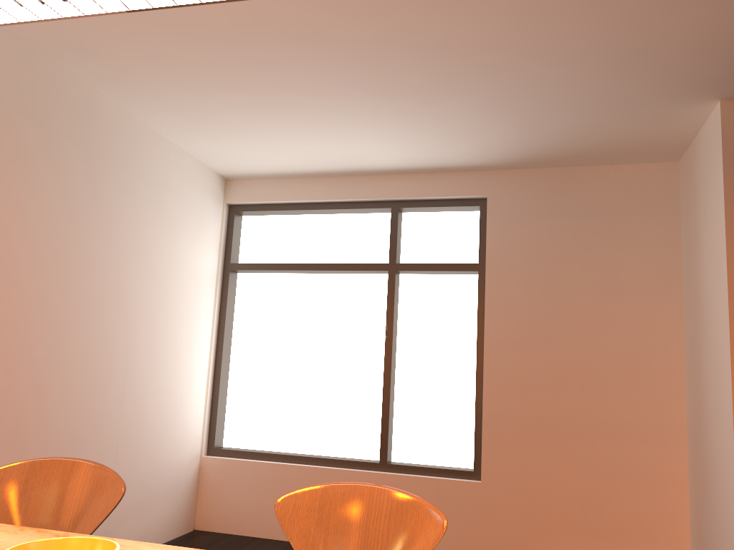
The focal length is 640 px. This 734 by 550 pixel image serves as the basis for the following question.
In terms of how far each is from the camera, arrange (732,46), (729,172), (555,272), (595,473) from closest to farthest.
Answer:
(732,46) → (729,172) → (595,473) → (555,272)

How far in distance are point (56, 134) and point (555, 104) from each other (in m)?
2.94

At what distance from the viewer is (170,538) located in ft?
16.0

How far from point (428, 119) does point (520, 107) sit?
1.97 feet

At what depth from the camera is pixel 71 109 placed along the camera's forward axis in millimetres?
3770

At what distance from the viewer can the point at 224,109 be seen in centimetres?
417

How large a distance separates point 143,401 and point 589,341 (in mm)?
3243

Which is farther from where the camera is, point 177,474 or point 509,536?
point 177,474

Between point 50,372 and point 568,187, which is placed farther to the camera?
point 568,187

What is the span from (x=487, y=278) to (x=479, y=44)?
213cm

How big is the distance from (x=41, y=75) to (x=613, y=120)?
3420mm

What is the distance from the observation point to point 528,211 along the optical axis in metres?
4.95

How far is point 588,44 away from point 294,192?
296 cm

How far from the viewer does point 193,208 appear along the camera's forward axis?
5.16 meters

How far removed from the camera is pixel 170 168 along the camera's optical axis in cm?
481

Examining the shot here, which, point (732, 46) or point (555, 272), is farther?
point (555, 272)

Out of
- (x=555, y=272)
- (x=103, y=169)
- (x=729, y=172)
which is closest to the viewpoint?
(x=729, y=172)

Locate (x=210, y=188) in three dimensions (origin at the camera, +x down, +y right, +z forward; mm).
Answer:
(-736, -1335, 5419)

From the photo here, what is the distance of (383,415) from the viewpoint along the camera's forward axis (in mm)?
5061

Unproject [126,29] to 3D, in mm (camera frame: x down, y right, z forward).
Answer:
(-1257, -1228, 3246)

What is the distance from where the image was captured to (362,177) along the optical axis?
5381 mm

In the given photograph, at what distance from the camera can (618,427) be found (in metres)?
4.51

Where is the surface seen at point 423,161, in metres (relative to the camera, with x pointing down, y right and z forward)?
(-0.89, 0.44, 4.97)
